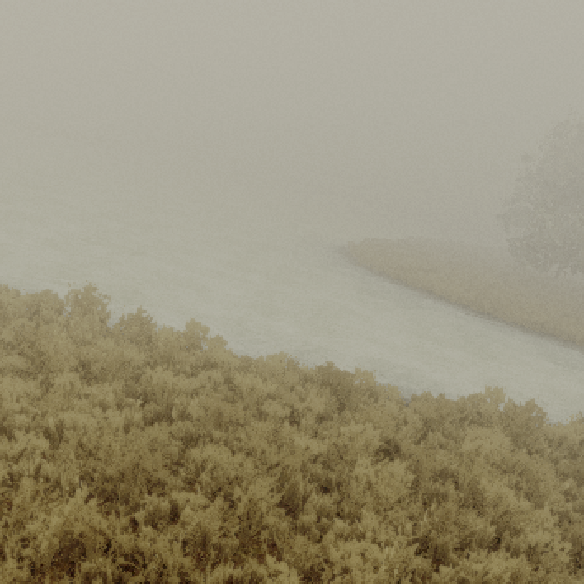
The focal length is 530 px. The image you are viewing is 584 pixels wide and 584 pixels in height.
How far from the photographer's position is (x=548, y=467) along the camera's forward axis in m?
7.79

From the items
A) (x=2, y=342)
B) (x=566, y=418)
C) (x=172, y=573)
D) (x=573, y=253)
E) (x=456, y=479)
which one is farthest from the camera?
(x=573, y=253)

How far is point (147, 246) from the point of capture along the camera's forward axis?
66.3ft

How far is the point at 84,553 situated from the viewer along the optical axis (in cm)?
442

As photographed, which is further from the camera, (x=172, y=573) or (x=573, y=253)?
(x=573, y=253)

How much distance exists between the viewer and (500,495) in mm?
6328

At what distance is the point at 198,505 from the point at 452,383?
886cm

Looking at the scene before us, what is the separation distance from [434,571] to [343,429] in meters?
2.29

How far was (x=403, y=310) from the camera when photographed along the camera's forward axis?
1930 centimetres

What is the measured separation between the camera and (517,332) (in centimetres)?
1997

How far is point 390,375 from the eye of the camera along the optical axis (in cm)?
1202

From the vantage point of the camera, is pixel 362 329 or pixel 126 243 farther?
pixel 126 243

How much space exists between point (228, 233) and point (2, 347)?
2023cm

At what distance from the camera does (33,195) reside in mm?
24800

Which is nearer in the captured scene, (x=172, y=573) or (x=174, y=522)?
(x=172, y=573)

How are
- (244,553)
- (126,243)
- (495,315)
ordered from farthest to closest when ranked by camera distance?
(495,315) > (126,243) > (244,553)

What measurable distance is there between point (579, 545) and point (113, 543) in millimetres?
5449

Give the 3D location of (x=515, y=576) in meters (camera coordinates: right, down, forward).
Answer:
(2.27, 2.88, 4.94)

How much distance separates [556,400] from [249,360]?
8.57 metres

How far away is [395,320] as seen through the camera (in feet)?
58.0

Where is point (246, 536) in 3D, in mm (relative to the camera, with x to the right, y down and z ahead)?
(-485, 2609, 5253)
